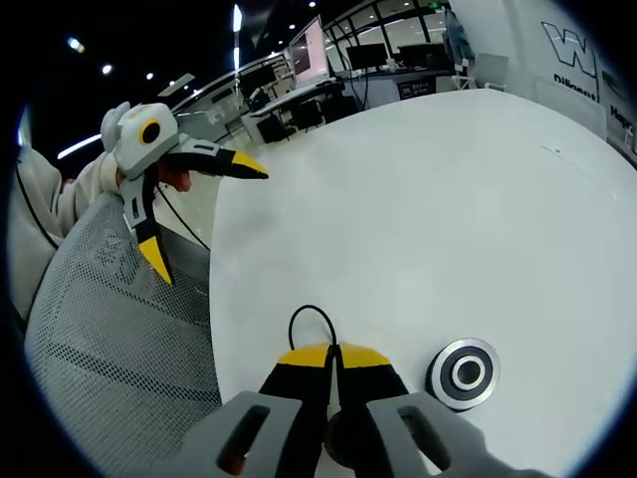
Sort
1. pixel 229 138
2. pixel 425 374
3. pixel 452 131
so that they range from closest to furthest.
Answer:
pixel 425 374 < pixel 452 131 < pixel 229 138

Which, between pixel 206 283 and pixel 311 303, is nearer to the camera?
pixel 311 303

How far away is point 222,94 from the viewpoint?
393.6 cm

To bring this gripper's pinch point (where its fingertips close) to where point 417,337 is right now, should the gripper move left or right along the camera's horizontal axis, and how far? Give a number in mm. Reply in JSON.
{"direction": "right", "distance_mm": 53}

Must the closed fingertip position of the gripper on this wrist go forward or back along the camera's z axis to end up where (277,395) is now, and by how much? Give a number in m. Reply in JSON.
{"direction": "back", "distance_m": 0.069}

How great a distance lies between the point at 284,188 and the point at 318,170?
6.0cm

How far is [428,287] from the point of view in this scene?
13.8 centimetres

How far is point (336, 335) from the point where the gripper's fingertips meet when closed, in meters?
0.011

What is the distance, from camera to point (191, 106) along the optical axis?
380.4 centimetres

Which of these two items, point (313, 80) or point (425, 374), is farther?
point (313, 80)

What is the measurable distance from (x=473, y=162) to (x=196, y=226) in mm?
2522

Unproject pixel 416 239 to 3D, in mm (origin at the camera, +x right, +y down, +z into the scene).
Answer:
(75, -4, 169)

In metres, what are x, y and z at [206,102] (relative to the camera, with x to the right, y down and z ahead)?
(-3.223, -3.766, 3.916)

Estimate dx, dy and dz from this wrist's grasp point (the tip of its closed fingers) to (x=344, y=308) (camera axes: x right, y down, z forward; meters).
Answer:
(0.008, -0.015, 0.024)

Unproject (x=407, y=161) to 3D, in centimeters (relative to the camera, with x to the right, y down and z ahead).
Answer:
(10.7, -11.2, 25.6)

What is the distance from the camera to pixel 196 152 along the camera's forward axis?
191 millimetres

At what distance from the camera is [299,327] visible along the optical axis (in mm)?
150

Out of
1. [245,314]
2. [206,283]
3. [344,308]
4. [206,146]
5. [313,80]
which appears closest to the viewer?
[344,308]

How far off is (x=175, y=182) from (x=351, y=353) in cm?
27.0

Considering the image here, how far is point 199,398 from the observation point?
0.134 metres

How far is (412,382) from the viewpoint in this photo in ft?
0.323

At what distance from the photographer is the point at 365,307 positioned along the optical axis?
0.145 meters

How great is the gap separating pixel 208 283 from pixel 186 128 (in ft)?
20.133

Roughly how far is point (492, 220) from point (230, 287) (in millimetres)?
269

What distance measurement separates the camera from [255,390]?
121mm

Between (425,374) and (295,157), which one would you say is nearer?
(425,374)

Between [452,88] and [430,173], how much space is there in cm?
236.5
